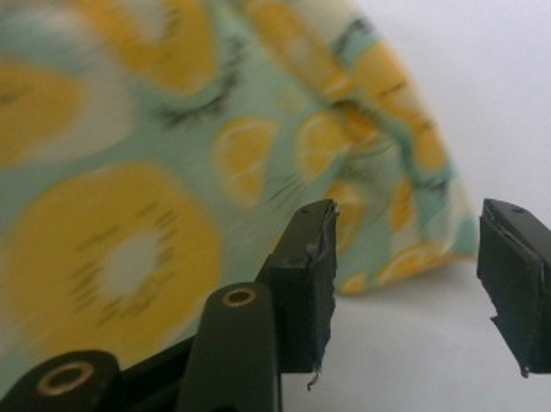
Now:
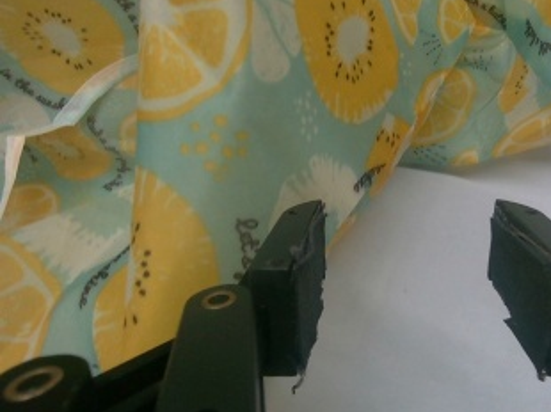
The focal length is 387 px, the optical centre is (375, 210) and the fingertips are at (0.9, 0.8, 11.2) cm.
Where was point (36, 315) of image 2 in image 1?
out of view
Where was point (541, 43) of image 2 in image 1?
[415, 178]
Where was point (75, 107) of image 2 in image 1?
out of view
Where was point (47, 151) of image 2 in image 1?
out of view
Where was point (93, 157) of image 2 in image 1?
out of view
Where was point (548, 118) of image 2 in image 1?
[425, 256]
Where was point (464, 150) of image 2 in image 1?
[352, 273]
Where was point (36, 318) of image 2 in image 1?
out of view
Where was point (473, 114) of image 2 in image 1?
[363, 229]
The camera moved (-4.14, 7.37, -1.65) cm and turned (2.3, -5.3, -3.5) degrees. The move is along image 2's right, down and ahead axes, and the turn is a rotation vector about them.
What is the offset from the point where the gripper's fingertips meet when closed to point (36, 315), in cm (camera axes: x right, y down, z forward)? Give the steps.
Same point in image 1: out of view, so can't triangulate
Depth by eye ≈ 18.4 cm
Right of the camera ≈ -16.3 cm
Down from the camera ≈ 5.0 cm
Offset = (right, down, depth) − fingertips = (-16.3, 5.0, 18.4) − (0.9, 0.8, 11.2) = (-17.2, 4.2, 7.2) cm
Would the fingertips close on that exact spot? no
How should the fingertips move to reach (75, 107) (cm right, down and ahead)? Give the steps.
Same point in image 1: out of view, so can't triangulate
Depth by eye ≈ 18.7 cm
Right of the camera ≈ -14.7 cm
Down from the camera ≈ -5.0 cm
Offset = (right, down, depth) − fingertips = (-14.7, -5.0, 18.7) − (0.9, 0.8, 11.2) = (-15.6, -5.8, 7.5) cm
Would the fingertips close on that exact spot? no
